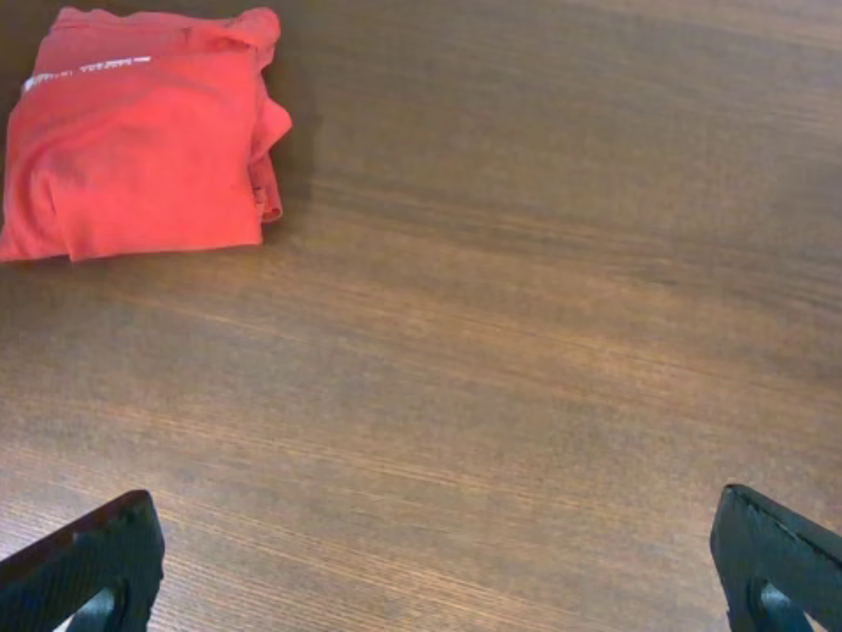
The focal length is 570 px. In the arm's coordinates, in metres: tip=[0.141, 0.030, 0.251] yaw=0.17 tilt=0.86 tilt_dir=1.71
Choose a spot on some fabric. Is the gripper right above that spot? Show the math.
Fabric: at (146, 123)
Spot straight below the gripper: (423, 548)
Error right in the image ≈ -0.190 m
Error up in the image ≈ 0.259 m
Image right, in the arm's axes = (cos(yaw), sin(yaw)) = (cos(0.17), sin(0.17)) = (0.986, 0.169)
Image up, in the arm's axes = (-sin(yaw), cos(yaw)) = (-0.169, 0.986)
Move = error right × image right + error up × image up = -0.190 × (0.986, 0.169) + 0.259 × (-0.169, 0.986) = (-0.231, 0.223) m
New position = tip + move = (0.141, 0.030) + (-0.231, 0.223) = (-0.090, 0.253) m
Distance to move = √((-0.231)² + 0.223²) = 0.321 m
Lined up (within 0.02 m)? 0.321 ≥ 0.02, so no
